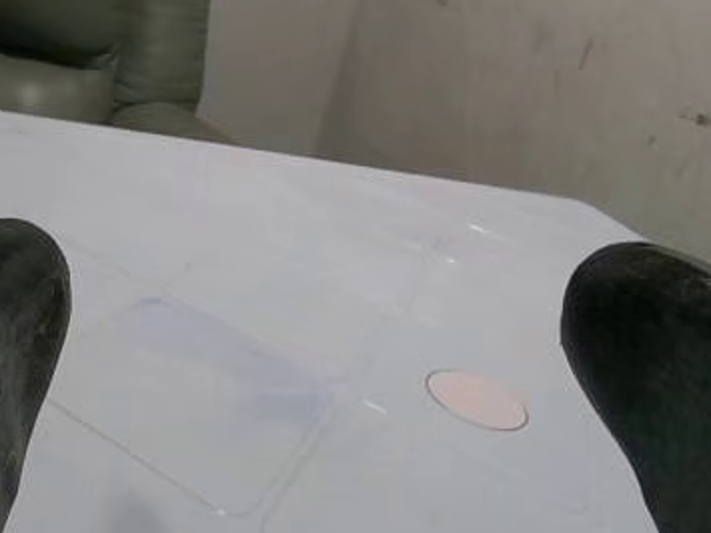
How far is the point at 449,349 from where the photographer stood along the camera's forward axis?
1.519 ft

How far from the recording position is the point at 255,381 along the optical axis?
0.370 metres

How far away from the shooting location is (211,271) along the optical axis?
0.468 meters

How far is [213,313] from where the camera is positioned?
41.7 centimetres

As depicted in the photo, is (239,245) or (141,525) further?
(239,245)

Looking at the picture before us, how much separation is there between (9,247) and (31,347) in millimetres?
12

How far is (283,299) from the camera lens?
46.2cm

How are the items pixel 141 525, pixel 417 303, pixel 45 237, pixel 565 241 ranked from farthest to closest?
pixel 565 241, pixel 417 303, pixel 141 525, pixel 45 237

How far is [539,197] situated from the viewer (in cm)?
88.6

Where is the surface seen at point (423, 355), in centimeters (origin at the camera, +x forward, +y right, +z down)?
(44.5, 3.6, 4.7)

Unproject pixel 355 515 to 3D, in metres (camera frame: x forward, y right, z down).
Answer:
(0.304, 0.000, 0.090)

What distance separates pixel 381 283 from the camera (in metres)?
0.529

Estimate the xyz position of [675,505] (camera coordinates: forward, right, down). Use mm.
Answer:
(87, 32, 24)

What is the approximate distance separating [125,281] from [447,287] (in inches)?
8.96

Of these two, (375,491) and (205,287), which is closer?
(375,491)

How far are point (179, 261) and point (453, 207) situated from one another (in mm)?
354

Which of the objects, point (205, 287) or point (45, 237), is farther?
point (205, 287)

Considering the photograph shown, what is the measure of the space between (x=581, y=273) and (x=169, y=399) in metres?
0.259

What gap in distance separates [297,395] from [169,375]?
5.9 cm

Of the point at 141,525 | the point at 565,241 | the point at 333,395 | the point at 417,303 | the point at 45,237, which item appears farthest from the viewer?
the point at 565,241

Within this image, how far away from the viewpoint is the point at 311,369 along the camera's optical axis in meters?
0.395

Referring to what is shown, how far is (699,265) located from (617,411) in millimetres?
19

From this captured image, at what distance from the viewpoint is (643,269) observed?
93mm
